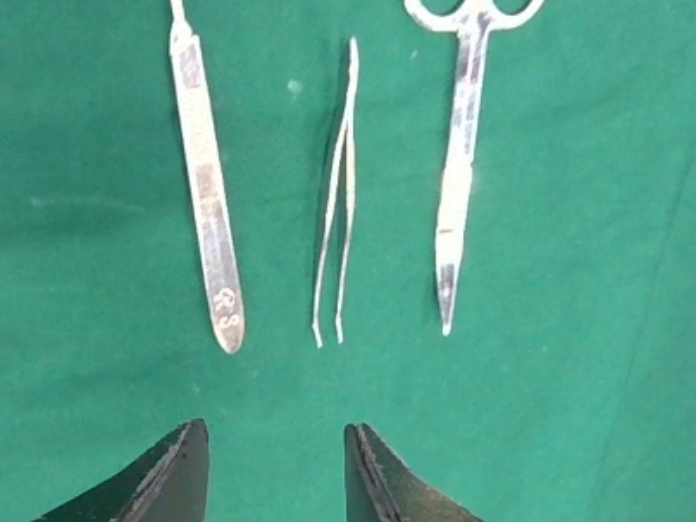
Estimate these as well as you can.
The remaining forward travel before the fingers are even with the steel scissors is 0.14 m.
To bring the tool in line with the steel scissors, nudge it right.
